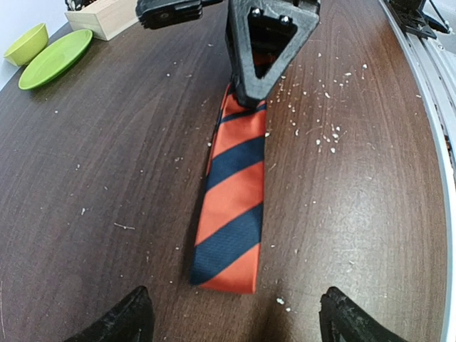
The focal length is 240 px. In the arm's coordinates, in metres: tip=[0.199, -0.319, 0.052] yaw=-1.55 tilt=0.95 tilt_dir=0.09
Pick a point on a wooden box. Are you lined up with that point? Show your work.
Wooden box: pixel (107, 17)
Where the gripper would land, going straight down: (243, 302)
Gap right in the picture ~ -0.195 m
Gap up in the picture ~ 0.348 m
Picture right, in the arm's axes = (cos(yaw), sin(yaw)) = (cos(-1.55), sin(-1.55)) = (0.021, -1.000)
Picture up, in the arm's axes = (-sin(yaw), cos(yaw)) = (1.000, 0.021)
Move = gap right * picture right + gap up * picture up = -0.195 * (0.021, -1.000) + 0.348 * (1.000, 0.021) = (0.344, 0.202) m
New position = tip + move = (0.199, -0.319) + (0.344, 0.202) = (0.543, -0.117) m
Length of the move = sqrt(0.344**2 + 0.202**2) = 0.399 m
Lined up (within 0.02 m)? 0.399 >= 0.02, so no
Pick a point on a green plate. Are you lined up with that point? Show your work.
Green plate: pixel (59, 56)
Where the gripper would land, going straight down: (243, 302)
Gap right in the picture ~ -0.302 m
Gap up in the picture ~ 0.326 m
Picture right, in the arm's axes = (cos(yaw), sin(yaw)) = (cos(-1.55), sin(-1.55)) = (0.021, -1.000)
Picture up, in the arm's axes = (-sin(yaw), cos(yaw)) = (1.000, 0.021)
Move = gap right * picture right + gap up * picture up = -0.302 * (0.021, -1.000) + 0.326 * (1.000, 0.021) = (0.320, 0.309) m
New position = tip + move = (0.199, -0.319) + (0.320, 0.309) = (0.519, -0.010) m
Length of the move = sqrt(0.320**2 + 0.309**2) = 0.445 m
Lined up (within 0.02 m)? 0.445 >= 0.02, so no
